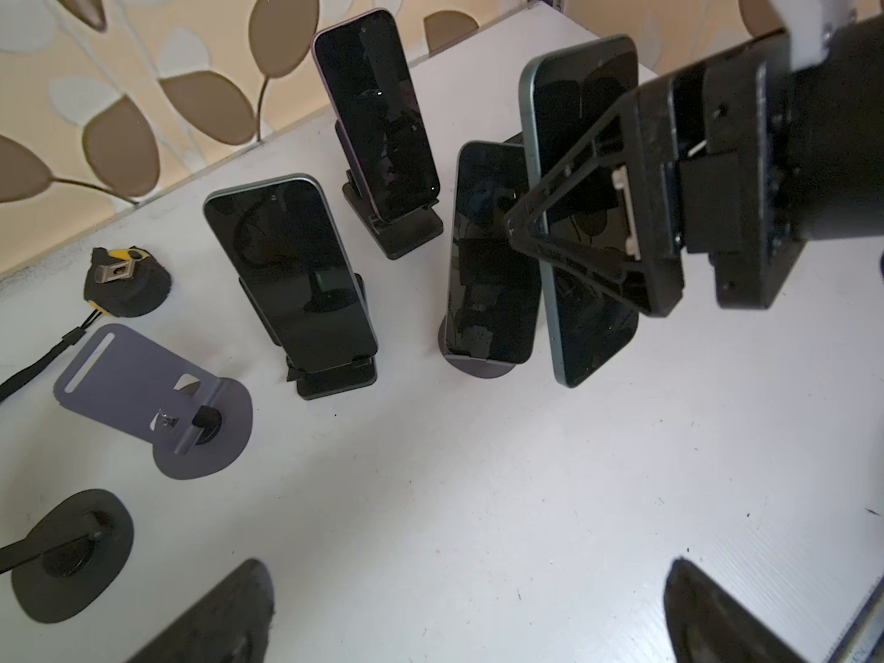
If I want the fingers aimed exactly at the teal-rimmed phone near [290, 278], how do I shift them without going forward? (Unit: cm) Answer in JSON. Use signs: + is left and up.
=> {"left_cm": 12.2, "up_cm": 0.8}
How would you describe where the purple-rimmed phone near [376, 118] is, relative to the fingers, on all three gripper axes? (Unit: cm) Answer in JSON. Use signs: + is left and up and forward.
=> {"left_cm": 7.5, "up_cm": 10.5, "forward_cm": 32.8}
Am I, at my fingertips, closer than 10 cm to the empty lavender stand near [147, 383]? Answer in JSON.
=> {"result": false}
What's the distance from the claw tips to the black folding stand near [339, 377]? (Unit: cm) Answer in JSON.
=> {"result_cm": 28.4}
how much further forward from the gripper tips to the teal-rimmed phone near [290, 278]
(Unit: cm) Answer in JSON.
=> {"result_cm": 21.0}
